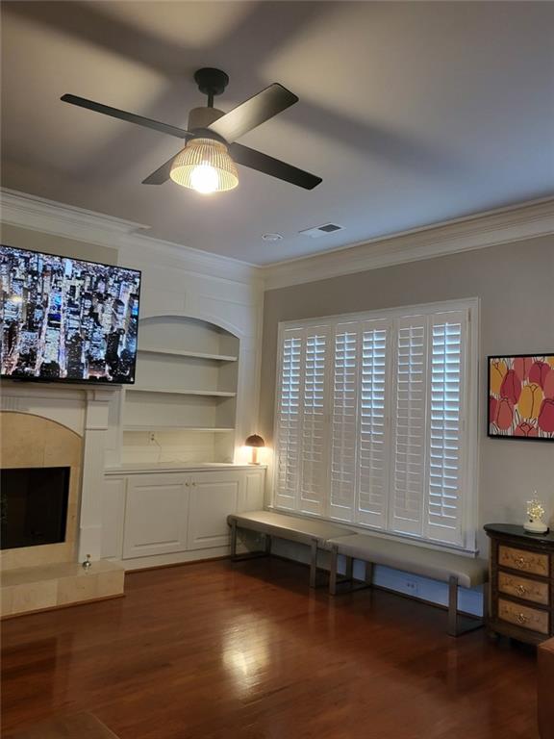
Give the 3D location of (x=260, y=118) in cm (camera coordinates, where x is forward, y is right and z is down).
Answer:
(240, -7, -107)

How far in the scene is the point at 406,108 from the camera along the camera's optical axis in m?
2.94

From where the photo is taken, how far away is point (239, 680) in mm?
3105

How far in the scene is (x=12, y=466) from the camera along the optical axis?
438 cm

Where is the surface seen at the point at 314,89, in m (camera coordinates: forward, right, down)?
(2.79, 0.19, -1.39)

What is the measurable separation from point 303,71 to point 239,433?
4.11 m

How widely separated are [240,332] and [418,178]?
9.56 ft

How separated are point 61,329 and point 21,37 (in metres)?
2.31

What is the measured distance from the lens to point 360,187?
13.0ft

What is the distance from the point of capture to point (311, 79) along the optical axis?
271 cm

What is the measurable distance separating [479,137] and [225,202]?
1906 millimetres

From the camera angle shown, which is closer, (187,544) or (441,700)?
(441,700)

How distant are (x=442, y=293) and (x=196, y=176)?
9.22ft

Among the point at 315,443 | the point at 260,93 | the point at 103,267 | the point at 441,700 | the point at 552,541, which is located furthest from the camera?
the point at 315,443

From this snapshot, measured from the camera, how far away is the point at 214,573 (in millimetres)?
5180

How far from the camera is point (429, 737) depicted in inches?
104

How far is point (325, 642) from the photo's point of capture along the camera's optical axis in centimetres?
370

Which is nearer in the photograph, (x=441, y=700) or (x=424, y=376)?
(x=441, y=700)

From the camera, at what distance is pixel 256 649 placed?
11.6ft

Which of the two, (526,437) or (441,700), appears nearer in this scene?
(441,700)

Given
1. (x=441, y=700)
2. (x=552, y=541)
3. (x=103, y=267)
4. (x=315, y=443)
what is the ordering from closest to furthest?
(x=441, y=700) → (x=552, y=541) → (x=103, y=267) → (x=315, y=443)

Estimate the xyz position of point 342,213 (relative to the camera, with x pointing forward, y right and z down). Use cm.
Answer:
(447, 52, -124)

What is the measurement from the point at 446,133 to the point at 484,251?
1569 mm
